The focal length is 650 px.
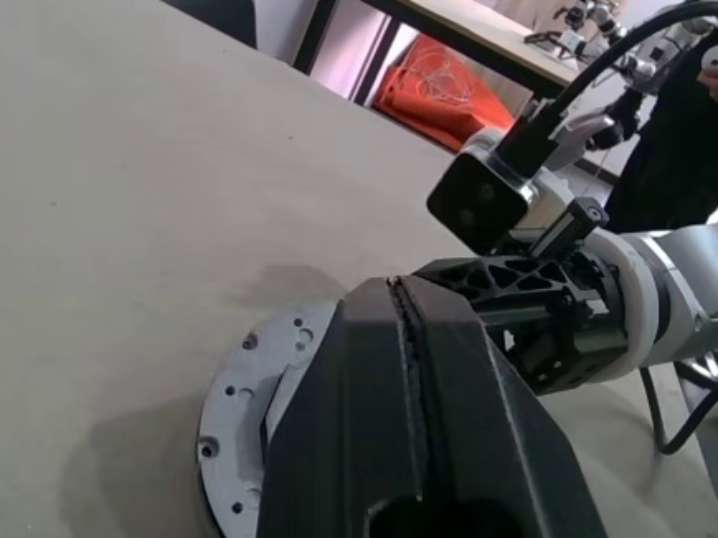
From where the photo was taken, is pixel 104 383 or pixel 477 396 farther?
pixel 104 383

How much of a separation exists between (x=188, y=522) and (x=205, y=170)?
0.22 meters

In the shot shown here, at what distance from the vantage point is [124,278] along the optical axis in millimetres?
256

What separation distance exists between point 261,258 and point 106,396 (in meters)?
0.12

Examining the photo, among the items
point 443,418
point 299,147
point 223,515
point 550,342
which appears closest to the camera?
point 443,418

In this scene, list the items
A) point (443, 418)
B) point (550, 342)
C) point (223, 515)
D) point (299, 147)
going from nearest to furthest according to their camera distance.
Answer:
point (443, 418), point (223, 515), point (550, 342), point (299, 147)

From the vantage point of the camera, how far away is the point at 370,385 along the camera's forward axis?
0.220 ft

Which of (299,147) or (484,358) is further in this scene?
(299,147)

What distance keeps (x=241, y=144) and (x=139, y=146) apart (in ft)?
0.26

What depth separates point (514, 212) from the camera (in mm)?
265

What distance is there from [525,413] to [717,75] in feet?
3.90

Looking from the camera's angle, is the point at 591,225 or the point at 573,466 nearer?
the point at 573,466

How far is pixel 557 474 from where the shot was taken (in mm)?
63

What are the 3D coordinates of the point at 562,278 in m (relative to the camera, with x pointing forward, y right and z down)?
(0.244, 0.076, 0.004)

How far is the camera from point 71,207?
0.921 ft

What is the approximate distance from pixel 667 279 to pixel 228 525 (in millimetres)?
197

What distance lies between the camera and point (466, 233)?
10.91 inches

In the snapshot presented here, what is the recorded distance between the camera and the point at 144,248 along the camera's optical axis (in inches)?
10.92

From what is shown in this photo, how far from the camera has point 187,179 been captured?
13.64 inches

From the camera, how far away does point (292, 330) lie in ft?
0.73

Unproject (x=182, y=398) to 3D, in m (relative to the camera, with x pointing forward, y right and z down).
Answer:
(0.221, -0.061, 0.045)

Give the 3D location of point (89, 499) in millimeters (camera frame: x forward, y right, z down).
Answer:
(177, -75, 64)

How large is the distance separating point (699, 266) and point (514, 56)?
42.48 inches
